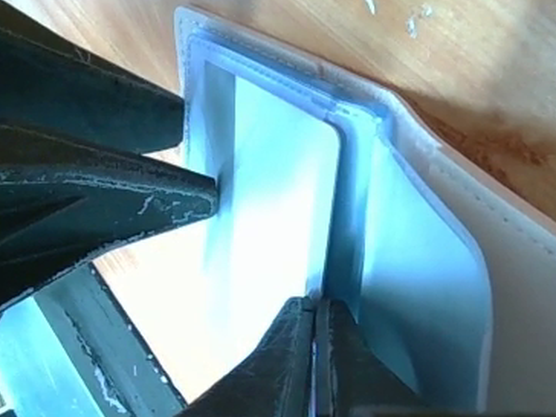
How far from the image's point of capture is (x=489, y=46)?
104 mm

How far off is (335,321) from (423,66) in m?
0.049

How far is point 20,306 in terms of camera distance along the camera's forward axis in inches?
19.70

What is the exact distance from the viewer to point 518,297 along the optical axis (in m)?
0.109

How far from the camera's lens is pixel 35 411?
63.2 centimetres

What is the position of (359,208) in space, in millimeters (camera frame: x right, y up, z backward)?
(17, 0, -132)

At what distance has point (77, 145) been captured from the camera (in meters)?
0.136

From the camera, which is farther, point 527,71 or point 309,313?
point 309,313

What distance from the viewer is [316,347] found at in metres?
0.110

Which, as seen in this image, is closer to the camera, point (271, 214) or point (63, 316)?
point (271, 214)

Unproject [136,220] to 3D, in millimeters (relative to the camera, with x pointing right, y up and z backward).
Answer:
(-33, -3, -158)

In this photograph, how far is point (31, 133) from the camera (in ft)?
0.426

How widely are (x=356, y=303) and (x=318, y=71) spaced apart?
0.050m

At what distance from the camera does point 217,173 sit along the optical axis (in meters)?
0.171

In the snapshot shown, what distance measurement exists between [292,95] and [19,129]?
0.178 ft

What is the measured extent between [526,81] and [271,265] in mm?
80

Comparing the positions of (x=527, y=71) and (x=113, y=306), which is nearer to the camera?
(x=527, y=71)

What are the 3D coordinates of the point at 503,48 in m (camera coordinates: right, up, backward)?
(0.036, 0.025, -0.102)

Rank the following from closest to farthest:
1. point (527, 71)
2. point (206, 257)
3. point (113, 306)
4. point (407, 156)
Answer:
point (527, 71), point (407, 156), point (206, 257), point (113, 306)

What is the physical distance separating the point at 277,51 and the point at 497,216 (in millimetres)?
65

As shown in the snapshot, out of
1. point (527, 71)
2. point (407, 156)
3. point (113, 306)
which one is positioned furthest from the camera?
point (113, 306)

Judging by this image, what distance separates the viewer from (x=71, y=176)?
13.2cm
